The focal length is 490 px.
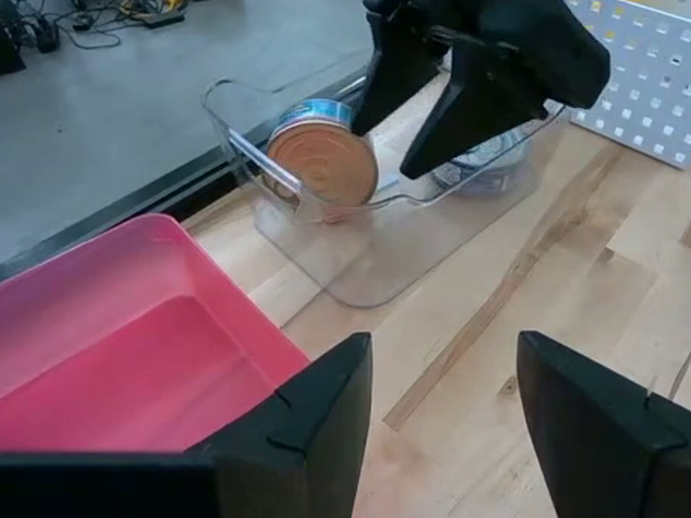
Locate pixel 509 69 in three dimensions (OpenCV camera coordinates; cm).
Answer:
(7.7, -8.9, 22.1)

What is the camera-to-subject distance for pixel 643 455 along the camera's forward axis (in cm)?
5.6

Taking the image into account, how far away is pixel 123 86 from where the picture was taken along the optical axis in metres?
2.253

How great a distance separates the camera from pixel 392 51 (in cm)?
31.7

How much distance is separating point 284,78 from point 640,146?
6.700ft

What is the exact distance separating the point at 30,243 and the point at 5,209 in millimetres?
216

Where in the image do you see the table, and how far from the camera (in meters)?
(443, 388), 0.295 meters

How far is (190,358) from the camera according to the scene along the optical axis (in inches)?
12.72

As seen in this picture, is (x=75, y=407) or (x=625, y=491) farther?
(x=75, y=407)

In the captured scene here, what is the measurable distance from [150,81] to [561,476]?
8.214 feet

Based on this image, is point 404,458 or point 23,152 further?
point 23,152

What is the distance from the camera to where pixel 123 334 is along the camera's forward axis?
336 millimetres

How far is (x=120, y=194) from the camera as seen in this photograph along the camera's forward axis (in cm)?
177.2

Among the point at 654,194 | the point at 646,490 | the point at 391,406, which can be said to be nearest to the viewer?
the point at 646,490

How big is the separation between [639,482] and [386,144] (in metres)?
0.426

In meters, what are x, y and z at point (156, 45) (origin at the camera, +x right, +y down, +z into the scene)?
(-0.908, -1.041, 2.495)

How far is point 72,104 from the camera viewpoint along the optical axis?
215.7cm

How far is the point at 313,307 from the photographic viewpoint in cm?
34.2
